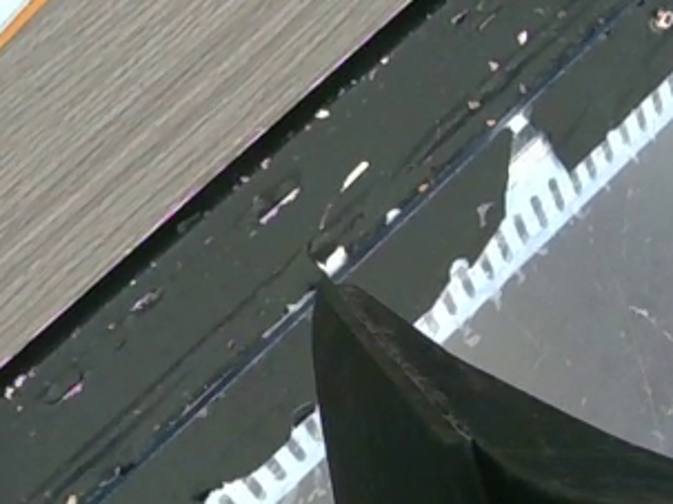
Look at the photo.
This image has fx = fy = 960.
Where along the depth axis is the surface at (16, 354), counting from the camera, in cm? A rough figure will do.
Roughly 31 cm
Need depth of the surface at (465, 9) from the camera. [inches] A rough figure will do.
Roughly 14 in
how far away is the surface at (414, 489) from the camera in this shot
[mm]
Roughly 96 mm
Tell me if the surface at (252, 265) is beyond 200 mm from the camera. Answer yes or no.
Yes
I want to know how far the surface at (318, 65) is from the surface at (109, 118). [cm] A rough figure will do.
Roughly 8 cm
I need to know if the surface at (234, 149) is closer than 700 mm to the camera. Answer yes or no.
Yes
